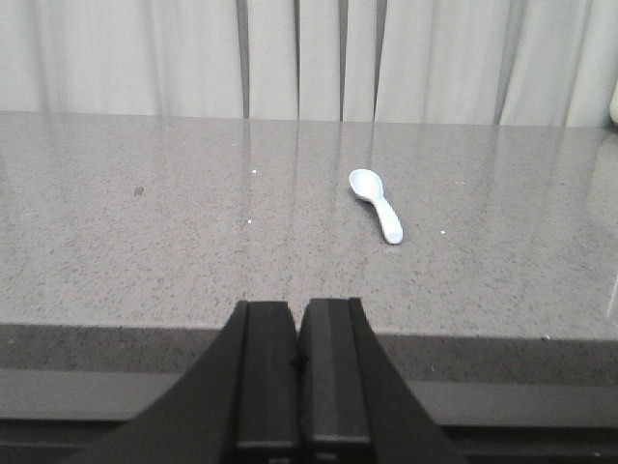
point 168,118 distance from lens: 35 in.
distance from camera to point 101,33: 34 in.
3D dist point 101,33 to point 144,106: 6 in.
